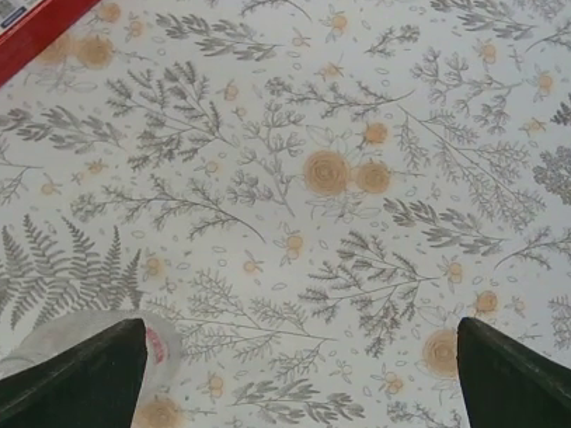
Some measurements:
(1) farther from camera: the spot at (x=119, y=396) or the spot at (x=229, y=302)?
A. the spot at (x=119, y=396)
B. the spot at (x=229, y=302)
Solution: B
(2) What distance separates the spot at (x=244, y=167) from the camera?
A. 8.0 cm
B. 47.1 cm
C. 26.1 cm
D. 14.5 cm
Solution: B
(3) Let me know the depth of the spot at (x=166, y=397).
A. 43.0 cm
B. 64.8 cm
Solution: A
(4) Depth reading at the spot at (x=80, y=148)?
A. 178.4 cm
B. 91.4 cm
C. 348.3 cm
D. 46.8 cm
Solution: D
